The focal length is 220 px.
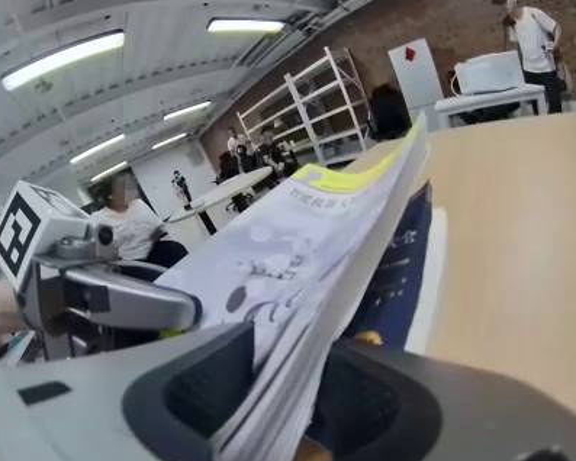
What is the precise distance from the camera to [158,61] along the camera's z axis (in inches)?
99.40

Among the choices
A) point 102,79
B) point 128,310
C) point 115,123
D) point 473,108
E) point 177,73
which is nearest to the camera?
point 128,310

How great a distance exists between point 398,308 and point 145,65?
13.416 feet

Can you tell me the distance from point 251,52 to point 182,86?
1.65 metres

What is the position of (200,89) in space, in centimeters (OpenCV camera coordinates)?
(-207.7, -336.3, 438.8)

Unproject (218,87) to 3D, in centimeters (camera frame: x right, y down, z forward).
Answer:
(-177.2, -363.3, 475.6)

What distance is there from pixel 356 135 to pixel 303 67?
1798 millimetres

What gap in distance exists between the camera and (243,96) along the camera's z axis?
5.36m

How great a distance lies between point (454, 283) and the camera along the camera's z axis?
190 mm

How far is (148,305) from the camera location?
0.14 m

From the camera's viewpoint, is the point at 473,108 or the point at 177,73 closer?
the point at 473,108

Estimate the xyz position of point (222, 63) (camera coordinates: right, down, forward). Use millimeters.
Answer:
(-1281, -3294, 3509)

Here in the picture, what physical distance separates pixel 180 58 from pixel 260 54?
1.51 meters

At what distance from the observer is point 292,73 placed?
403.8 cm

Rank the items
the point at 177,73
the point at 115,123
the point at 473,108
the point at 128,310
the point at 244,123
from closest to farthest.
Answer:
the point at 128,310 < the point at 473,108 < the point at 177,73 < the point at 115,123 < the point at 244,123

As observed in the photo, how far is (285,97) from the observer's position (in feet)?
13.80

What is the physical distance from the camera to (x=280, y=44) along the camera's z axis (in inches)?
127.05

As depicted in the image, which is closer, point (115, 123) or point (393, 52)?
point (393, 52)

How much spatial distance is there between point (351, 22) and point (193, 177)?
5.35 m

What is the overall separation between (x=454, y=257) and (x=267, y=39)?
4.54 metres

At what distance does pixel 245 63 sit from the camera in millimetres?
3624

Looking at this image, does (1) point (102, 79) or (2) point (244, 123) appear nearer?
(1) point (102, 79)

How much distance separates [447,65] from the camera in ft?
7.43
